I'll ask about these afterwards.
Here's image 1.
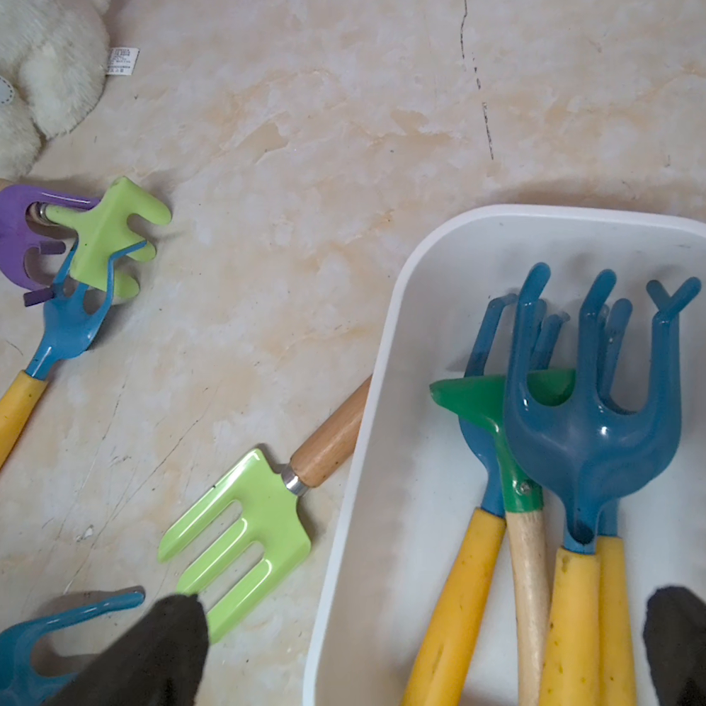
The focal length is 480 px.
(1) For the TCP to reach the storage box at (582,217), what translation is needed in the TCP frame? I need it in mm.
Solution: 71 right; 45 up; 157 forward
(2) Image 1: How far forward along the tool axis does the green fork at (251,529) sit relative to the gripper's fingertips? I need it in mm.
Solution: 143
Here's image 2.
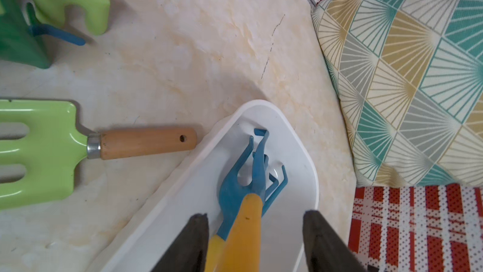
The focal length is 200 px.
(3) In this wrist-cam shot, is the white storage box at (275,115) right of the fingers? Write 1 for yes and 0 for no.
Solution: 1
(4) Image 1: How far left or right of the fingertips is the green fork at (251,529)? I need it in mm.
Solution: 100 left
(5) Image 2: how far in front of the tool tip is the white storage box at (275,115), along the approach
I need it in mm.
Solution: 149
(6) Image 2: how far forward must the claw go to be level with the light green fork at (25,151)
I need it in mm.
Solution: 55
